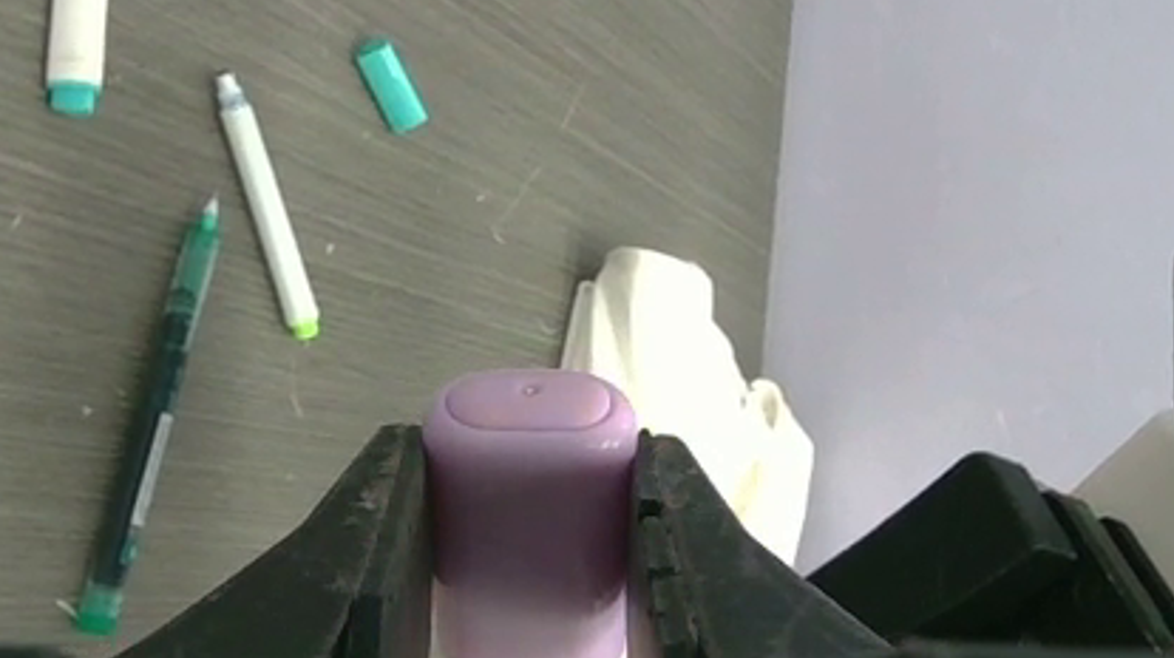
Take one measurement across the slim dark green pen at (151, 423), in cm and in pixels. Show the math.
Real size ~ 11.8 cm
Endpoints: (91, 633), (215, 203)
Apparent size = sqrt((215 - 91)**2 + (633 - 203)**2) = 448 px
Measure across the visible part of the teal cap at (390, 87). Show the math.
Real size ~ 3.1 cm
Endpoints: (369, 44), (411, 128)
Apparent size = sqrt((411 - 369)**2 + (128 - 44)**2) = 94 px
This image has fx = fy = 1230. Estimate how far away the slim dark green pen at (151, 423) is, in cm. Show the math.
Distance = focal length * real size / apparent size = 1230 * 11.8 / 448 = 32.4 cm
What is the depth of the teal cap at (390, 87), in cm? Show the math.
Distance = focal length * real size / apparent size = 1230 * 3.1 / 94 = 40.6 cm
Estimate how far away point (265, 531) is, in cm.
36.8
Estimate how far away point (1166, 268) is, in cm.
63.9
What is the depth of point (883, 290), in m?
0.715
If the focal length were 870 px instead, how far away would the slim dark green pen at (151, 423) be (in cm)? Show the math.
Distance = focal length * real size / apparent size = 870 * 11.8 / 448 = 22.9 cm
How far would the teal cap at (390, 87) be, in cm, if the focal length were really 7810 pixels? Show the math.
Distance = focal length * real size / apparent size = 7810 * 3.1 / 94 = 257.6 cm
